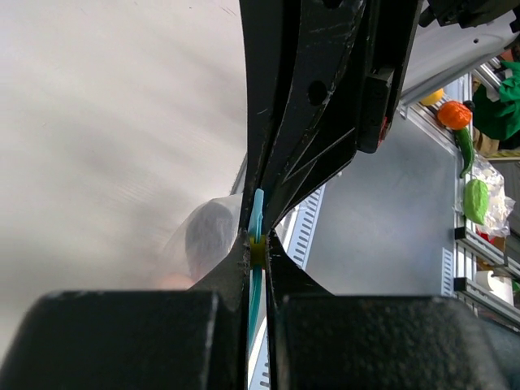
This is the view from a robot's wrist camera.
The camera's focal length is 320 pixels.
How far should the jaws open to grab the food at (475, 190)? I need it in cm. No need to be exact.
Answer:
5 cm
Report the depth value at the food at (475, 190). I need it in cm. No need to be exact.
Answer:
77 cm
